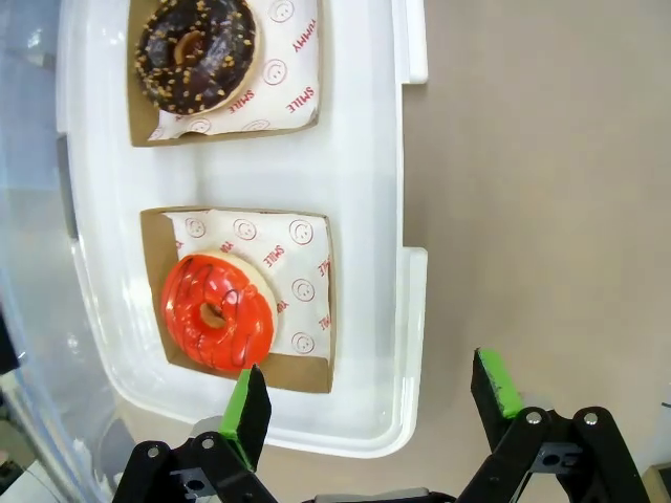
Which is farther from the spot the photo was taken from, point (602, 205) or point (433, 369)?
Point (433, 369)

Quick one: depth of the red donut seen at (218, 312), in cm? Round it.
27 cm

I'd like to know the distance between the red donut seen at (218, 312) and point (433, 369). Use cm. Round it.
17 cm

